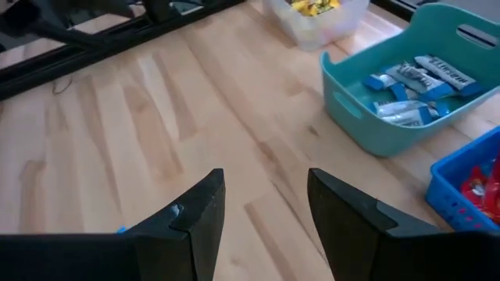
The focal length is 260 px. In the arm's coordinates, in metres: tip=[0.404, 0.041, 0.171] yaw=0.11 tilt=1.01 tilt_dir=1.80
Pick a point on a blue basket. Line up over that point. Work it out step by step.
Blue basket: at (462, 215)
Going straight down, the gripper lands at: (292, 265)
Offset right in the image ≈ 0.151 m
Offset up in the image ≈ 0.028 m
Image right, in the arm's axes = (cos(yaw), sin(yaw)) = (cos(0.11), sin(0.11)) = (0.994, 0.110)
Image up, in the arm's axes = (-sin(yaw), cos(yaw)) = (-0.110, 0.994)
Move = offset right · image right + offset up · image up = 0.151 · (0.994, 0.110) + 0.028 · (-0.110, 0.994) = (0.147, 0.044) m
New position = tip + move = (0.404, 0.041) + (0.147, 0.044) = (0.551, 0.085) m
Distance to move = √(0.147² + 0.044²) = 0.153 m
Lined up already (within 0.02 m)? 0.153 ≥ 0.02, so no
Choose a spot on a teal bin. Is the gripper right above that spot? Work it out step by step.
Teal bin: at (431, 36)
Going straight down, the gripper lands at: (292, 265)
Offset right in the image ≈ 0.220 m
Offset up in the image ≈ 0.272 m
Image right, in the arm's axes = (cos(yaw), sin(yaw)) = (cos(0.11), sin(0.11)) = (0.994, 0.110)
Image up, in the arm's axes = (-sin(yaw), cos(yaw)) = (-0.110, 0.994)
Move = offset right · image right + offset up · image up = 0.220 · (0.994, 0.110) + 0.272 · (-0.110, 0.994) = (0.189, 0.295) m
New position = tip + move = (0.404, 0.041) + (0.189, 0.295) = (0.593, 0.336) m
Distance to move = √(0.189² + 0.295²) = 0.350 m
Lined up (within 0.02 m)? 0.350 ≥ 0.02, so no
